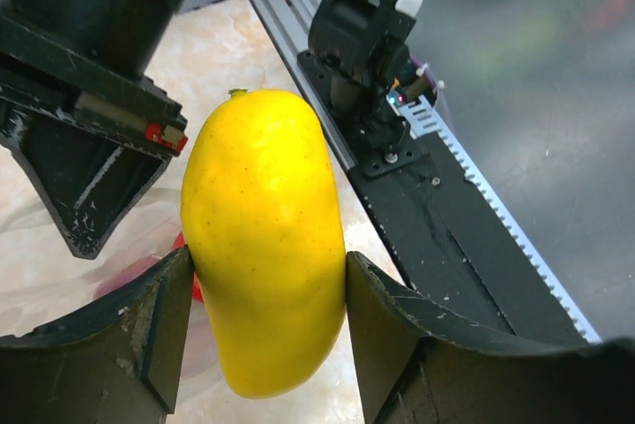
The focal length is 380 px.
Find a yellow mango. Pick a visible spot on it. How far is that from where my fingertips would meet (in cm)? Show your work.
Where the fingertips would meet: at (267, 261), depth ≈ 14.9 cm
Yellow mango: at (259, 202), depth ≈ 12.6 cm
Ahead = object depth − fingertip depth = 12.6 − 14.9 = -2.3 cm
Right of the fingertips ≈ -0.2 cm
Down from the fingertips ≈ -2.2 cm
Total distance = √(ahead² + right² + down²) = √((-2.3)² + (-0.2)² + (-2.2)²) = 3.2 cm
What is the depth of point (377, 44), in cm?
32.4
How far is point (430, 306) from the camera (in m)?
0.091
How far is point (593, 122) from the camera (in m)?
0.430
